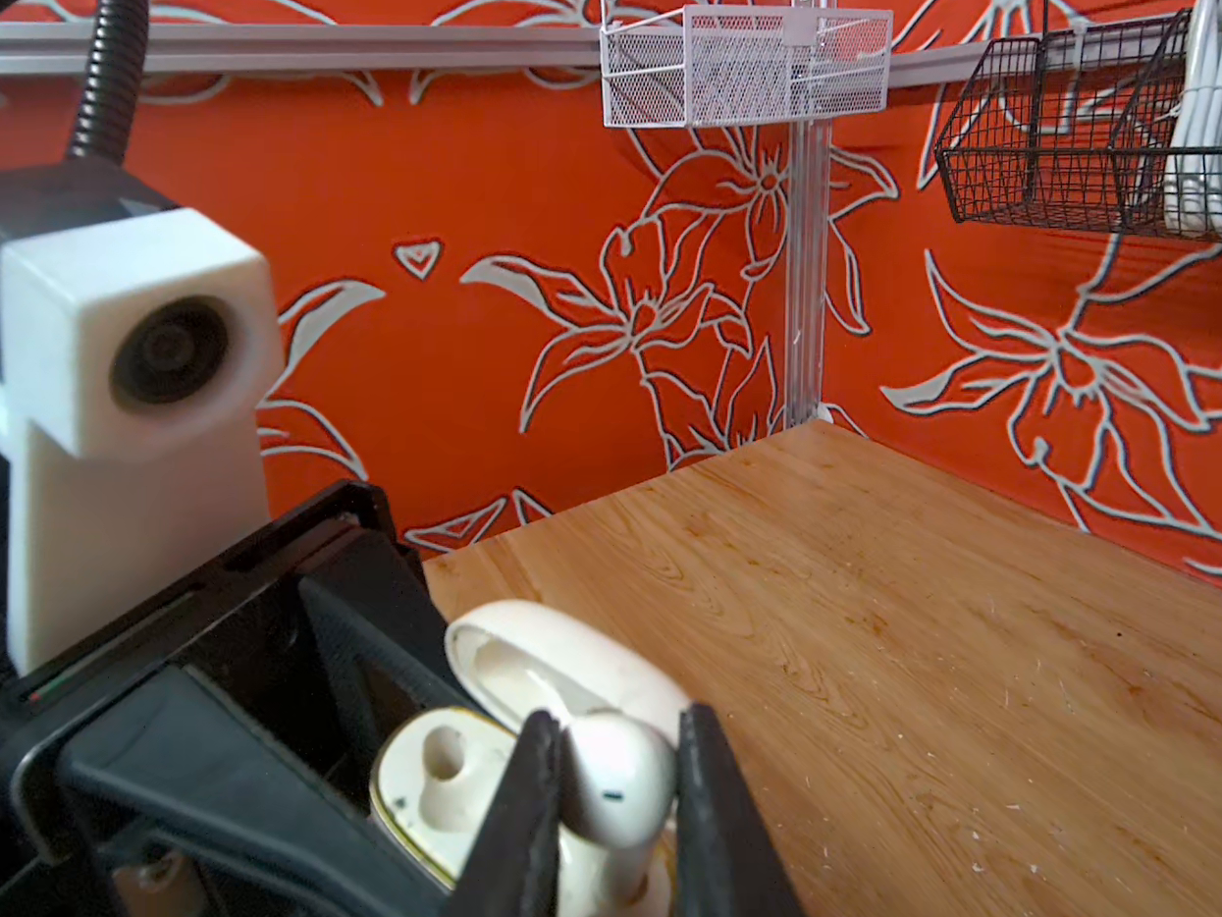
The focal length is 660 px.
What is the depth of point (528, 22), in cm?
61.6
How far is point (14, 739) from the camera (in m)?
0.108
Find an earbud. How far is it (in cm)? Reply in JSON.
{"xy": [618, 758], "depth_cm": 8.7}
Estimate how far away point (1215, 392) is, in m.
0.526
